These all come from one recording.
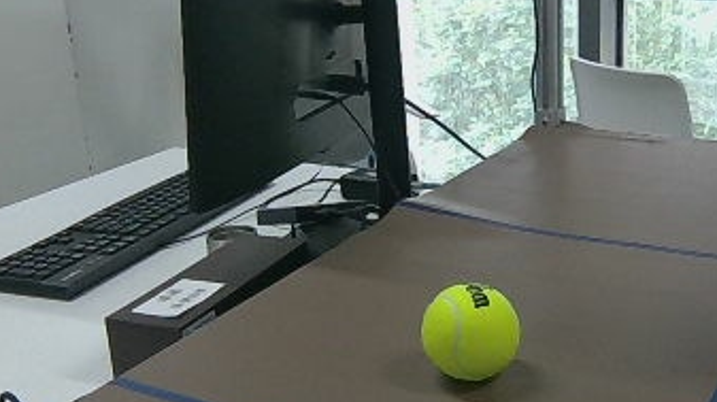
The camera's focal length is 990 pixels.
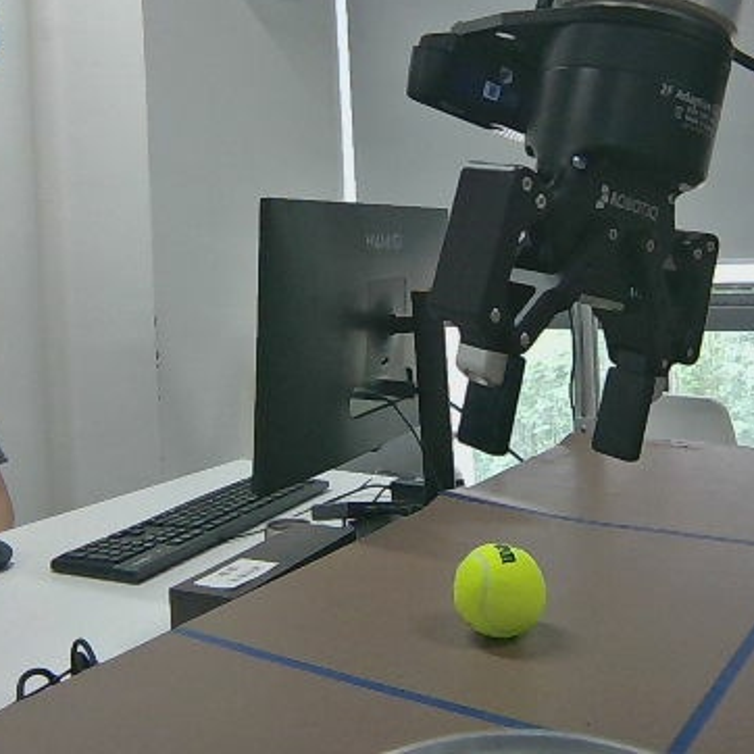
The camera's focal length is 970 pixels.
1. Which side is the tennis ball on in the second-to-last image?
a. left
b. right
b
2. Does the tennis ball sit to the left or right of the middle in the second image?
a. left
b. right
b
